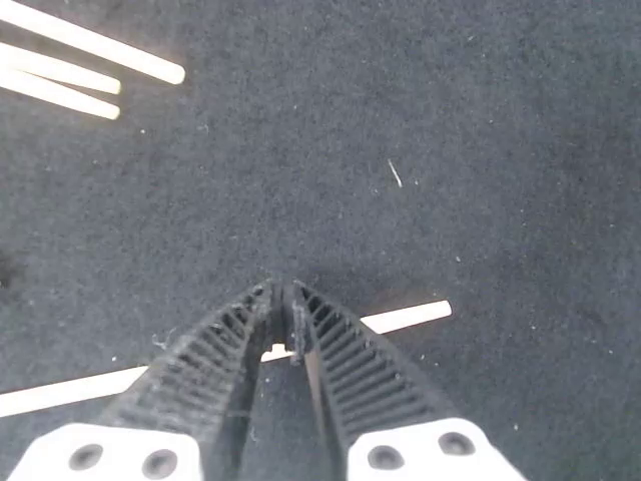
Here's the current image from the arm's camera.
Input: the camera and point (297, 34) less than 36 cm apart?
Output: Yes
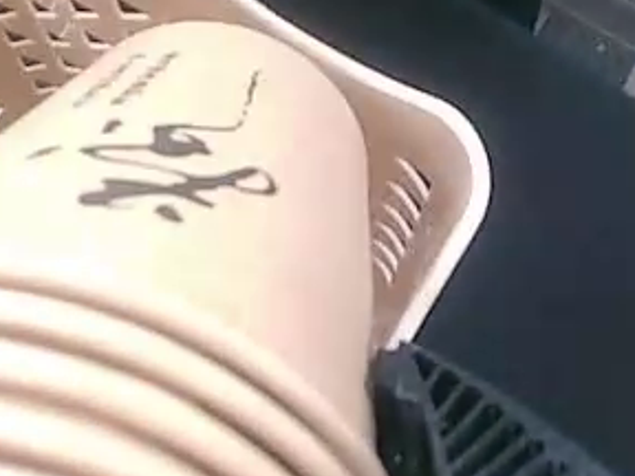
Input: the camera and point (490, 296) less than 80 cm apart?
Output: Yes
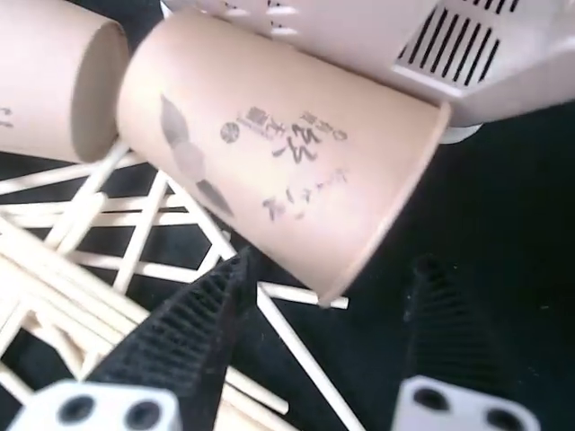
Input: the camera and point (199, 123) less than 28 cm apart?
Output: Yes
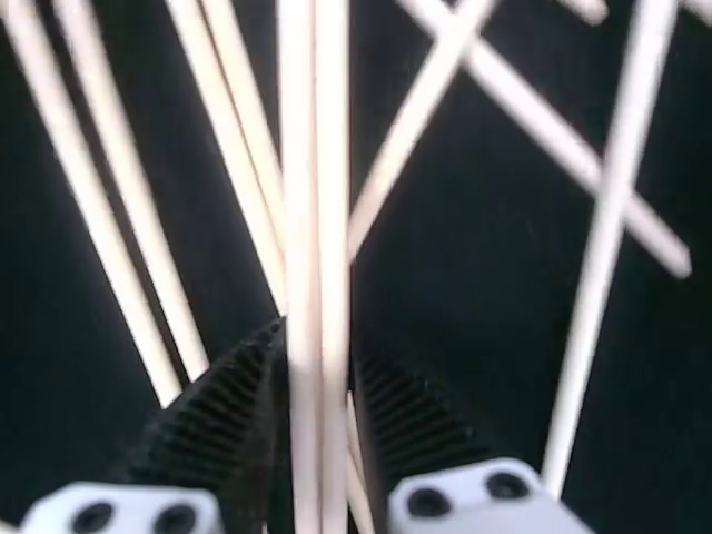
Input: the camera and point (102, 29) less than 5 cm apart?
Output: No
